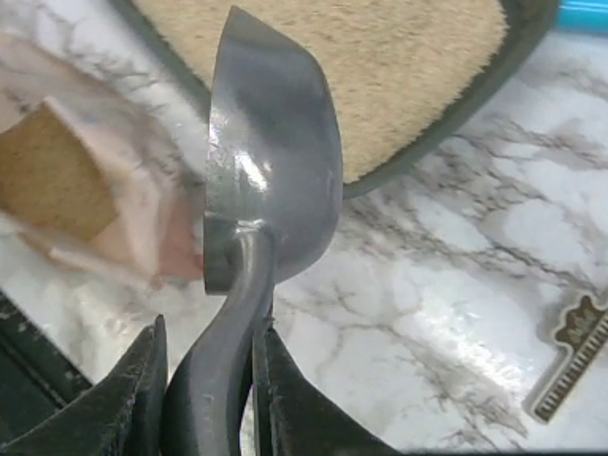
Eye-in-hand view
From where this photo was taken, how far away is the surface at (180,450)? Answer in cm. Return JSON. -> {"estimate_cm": 11.2}
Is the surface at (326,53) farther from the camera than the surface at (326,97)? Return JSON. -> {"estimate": true}
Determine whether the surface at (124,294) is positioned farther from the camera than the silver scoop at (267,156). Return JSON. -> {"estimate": true}
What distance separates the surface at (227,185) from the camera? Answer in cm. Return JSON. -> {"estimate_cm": 16.8}
